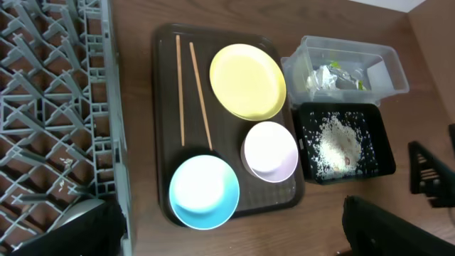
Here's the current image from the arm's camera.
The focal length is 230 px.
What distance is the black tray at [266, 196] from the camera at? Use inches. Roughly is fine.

About 19 inches.

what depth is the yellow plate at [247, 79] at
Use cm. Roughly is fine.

About 53 centimeters.

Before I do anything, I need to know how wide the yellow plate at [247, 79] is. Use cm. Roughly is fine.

About 19 centimeters.

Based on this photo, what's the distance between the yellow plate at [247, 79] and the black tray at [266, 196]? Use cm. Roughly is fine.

About 26 centimeters.

